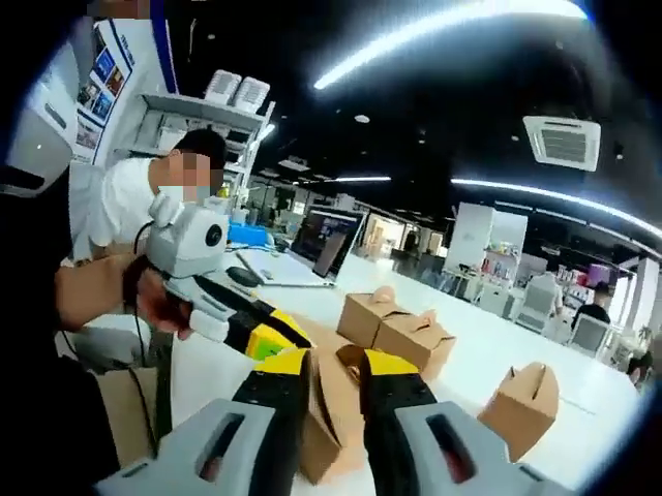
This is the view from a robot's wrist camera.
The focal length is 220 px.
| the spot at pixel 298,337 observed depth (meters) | 0.19 |
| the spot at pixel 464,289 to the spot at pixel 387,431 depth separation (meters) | 3.83 |
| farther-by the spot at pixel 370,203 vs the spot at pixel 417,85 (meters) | 3.62 |
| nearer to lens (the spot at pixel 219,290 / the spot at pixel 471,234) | spot at pixel 219,290 |
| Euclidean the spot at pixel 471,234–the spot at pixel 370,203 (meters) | 2.60 |
